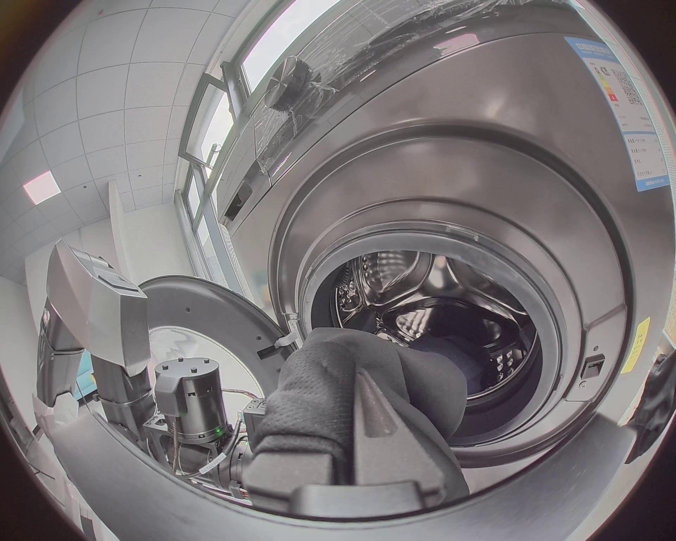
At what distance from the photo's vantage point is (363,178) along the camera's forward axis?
140 millimetres

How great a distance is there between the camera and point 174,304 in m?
0.24

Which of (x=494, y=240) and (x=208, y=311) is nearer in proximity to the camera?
(x=494, y=240)

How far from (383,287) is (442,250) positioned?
15.91 inches

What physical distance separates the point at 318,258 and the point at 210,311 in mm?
211

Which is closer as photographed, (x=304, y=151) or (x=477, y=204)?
(x=477, y=204)

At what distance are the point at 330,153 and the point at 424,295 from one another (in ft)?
1.34

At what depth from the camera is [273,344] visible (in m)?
0.28

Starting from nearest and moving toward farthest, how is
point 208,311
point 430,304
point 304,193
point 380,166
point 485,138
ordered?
point 485,138
point 380,166
point 304,193
point 208,311
point 430,304

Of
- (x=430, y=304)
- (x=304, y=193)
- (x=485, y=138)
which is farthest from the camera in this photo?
(x=430, y=304)

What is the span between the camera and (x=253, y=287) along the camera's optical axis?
1.045 ft

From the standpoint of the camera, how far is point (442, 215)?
0.12m

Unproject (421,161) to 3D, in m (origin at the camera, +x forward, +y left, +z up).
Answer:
(0.109, -0.059, 0.075)

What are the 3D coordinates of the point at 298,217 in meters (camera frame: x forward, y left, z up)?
(0.195, 0.042, 0.058)

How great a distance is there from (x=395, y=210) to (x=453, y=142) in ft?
0.21

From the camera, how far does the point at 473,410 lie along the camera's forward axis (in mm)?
190

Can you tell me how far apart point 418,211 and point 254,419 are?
196 millimetres

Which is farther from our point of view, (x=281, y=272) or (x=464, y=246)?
(x=281, y=272)

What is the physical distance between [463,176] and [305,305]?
23.0cm

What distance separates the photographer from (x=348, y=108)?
0.351ft

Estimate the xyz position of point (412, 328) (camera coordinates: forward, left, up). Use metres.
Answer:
(0.494, -0.217, -0.170)

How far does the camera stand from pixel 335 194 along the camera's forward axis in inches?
6.32

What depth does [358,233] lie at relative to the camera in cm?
15.6
